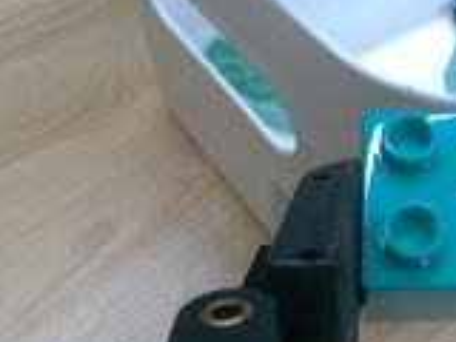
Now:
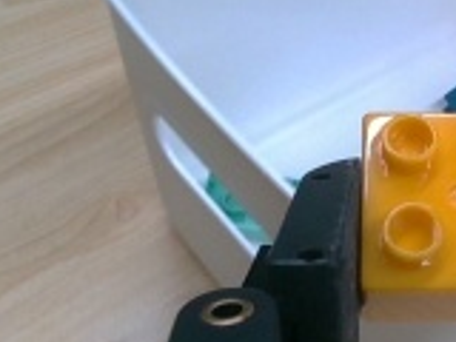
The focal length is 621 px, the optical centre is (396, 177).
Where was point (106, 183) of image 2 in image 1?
[105, 70]
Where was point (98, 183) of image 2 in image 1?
[96, 70]
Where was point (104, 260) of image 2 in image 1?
[100, 142]
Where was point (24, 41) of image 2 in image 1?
out of view
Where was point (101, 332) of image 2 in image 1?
[95, 209]
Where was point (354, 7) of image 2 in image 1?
out of view
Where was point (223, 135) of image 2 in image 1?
out of view
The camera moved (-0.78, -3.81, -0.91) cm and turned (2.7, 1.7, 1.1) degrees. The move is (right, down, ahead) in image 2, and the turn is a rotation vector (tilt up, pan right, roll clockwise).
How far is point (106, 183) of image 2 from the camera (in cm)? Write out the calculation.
In image 1: (105, 70)
Lens distortion: small
With the camera's turn undone = (105, 70) rotated by (-2.7, -1.7, -1.1) degrees = (83, 104)
Shift in y = 104 - 183 = -79 px
Pixels from centre = 104 - 177 = -73 px
Depth = (focal length × move down - pixels from centre × move ahead) / shift = (621 × (-3.81) - (-73) × (-0.91)) / (-79) = (-2366.01 - 66.43) / (-79) = -2432.44 / (-79) = 30.8 cm
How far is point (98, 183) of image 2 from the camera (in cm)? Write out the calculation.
In image 1: (96, 70)
Lens distortion: small
With the camera's turn undone = (96, 70) rotated by (-2.7, -1.7, -1.1) degrees = (73, 105)
Shift in y = 105 - 183 = -78 px
Pixels from centre = 105 - 177 = -72 px
Depth = (focal length × move down - pixels from centre × move ahead) / shift = (621 × (-3.81) - (-72) × (-0.91)) / (-78) = (-2366.01 - 65.52) / (-78) = -2431.53 / (-78) = 31.2 cm
